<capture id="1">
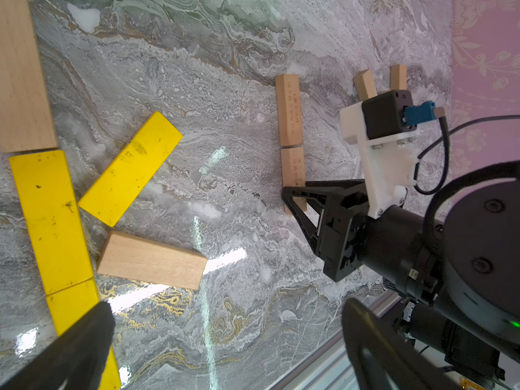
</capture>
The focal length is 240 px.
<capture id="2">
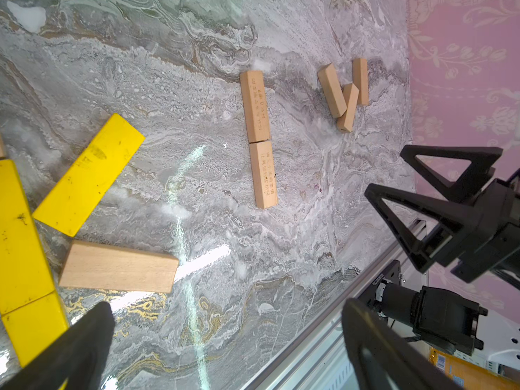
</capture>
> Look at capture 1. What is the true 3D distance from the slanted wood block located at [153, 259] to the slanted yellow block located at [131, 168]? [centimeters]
7.4 cm
